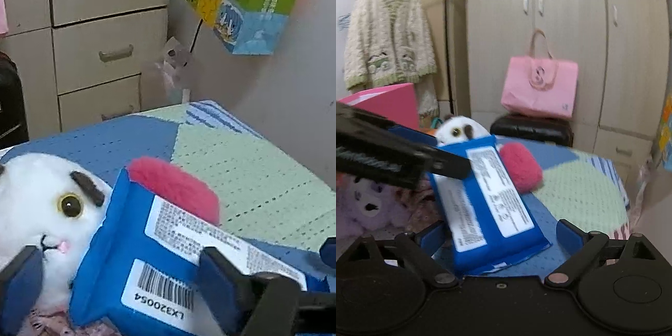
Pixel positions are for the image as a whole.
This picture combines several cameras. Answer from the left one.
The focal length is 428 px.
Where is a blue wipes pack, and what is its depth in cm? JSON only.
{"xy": [163, 261], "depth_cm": 16.8}
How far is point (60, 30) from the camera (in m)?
1.007
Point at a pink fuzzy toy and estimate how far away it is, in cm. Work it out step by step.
Pixel: (175, 186)
Edges: (132, 160), (220, 210)
Apparent size = sqrt((220 - 132)^2 + (210 - 160)^2) = 101 px
Actual size ≈ 5.6 cm
Depth = focal length * actual size / apparent size = 428 * 5.6 / 101 = 23.7 cm
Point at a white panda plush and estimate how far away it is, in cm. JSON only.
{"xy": [37, 209], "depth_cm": 17.0}
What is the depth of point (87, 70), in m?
1.111
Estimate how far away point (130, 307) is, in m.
0.146
